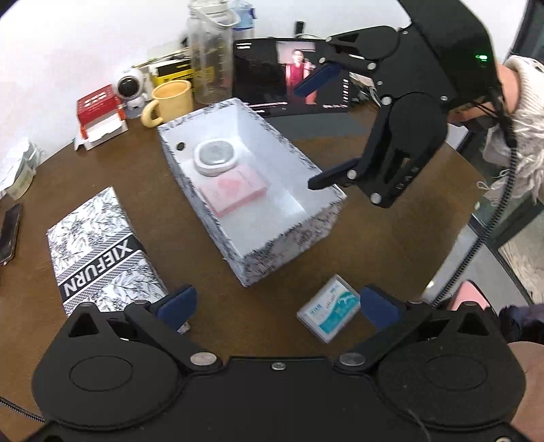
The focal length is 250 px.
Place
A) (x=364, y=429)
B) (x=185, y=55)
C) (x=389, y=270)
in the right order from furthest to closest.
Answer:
(x=185, y=55) > (x=389, y=270) > (x=364, y=429)

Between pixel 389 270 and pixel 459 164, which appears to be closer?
pixel 389 270

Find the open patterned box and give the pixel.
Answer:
(319,210)

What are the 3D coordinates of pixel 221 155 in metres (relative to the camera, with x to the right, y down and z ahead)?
(-0.098, -0.117, 0.421)

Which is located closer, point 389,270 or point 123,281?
point 123,281

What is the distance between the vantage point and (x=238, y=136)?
0.479 meters

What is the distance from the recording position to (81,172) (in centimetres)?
42.0

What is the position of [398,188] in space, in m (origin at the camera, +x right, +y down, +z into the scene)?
(0.086, -0.025, 0.167)

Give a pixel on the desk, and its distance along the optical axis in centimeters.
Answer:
(190,244), 35.4 centimeters

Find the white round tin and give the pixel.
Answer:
(218,156)

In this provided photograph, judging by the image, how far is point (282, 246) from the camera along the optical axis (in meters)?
0.294

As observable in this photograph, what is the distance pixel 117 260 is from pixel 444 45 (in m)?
0.413

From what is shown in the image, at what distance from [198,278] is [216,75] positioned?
1.539 ft

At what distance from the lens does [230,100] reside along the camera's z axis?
0.407 meters

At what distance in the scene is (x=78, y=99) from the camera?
427mm

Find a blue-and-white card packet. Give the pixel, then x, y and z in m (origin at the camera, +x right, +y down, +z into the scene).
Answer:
[329,307], at (0.063, 0.104, 0.297)

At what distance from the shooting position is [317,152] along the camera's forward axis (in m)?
0.485

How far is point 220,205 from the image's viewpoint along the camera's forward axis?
0.382 metres

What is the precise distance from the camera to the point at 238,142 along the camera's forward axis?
0.474 m

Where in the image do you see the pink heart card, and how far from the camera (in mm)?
[238, 191], 394 mm

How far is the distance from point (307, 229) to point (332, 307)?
0.102 m

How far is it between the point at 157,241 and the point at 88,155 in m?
0.328
